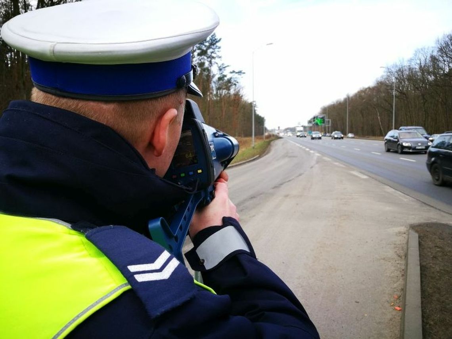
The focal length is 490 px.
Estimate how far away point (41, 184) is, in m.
0.559
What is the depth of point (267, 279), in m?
0.676
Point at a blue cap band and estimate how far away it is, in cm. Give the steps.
Position in the image: (110, 78)
Opposite edges: (32, 79), (191, 68)
Apparent size = √((191 - 32)² + (79 - 68)²) = 159 px
Physical size ≈ 19.4 cm
Depth = focal length × physical size / apparent size = 490 × 19.4 / 159 = 59.8 cm
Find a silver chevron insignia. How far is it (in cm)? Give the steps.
Position in the image: (154, 267)
Opposite edges: (133, 275), (178, 262)
Apparent size = √((178 - 133)² + (275 - 262)²) = 47 px
Physical size ≈ 5.1 cm
Depth = focal length × physical size / apparent size = 490 × 5.1 / 47 = 53.2 cm
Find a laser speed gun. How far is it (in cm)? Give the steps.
Position in the image: (194, 175)
Opposite edges: (168, 251), (207, 125)
Apparent size = √((207 - 168)² + (251 - 125)²) = 132 px
Physical size ≈ 21.3 cm
Depth = focal length × physical size / apparent size = 490 × 21.3 / 132 = 79.1 cm
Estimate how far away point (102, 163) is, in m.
0.588
